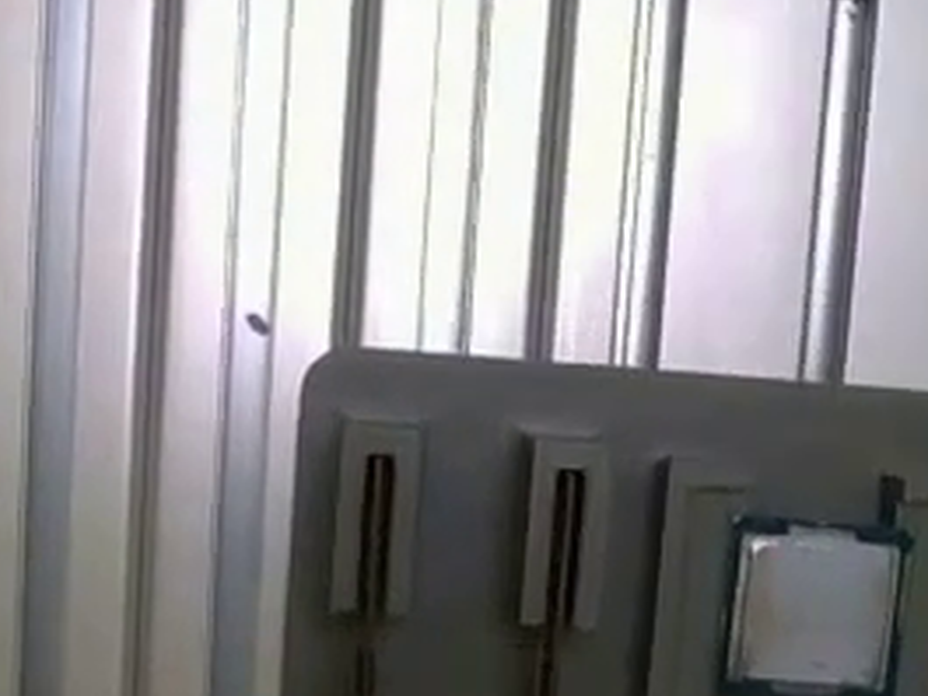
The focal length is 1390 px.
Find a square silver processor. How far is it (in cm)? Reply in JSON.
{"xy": [817, 589], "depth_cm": 27.3}
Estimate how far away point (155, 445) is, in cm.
28.5
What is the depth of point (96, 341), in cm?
28.2
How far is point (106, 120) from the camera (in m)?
0.278
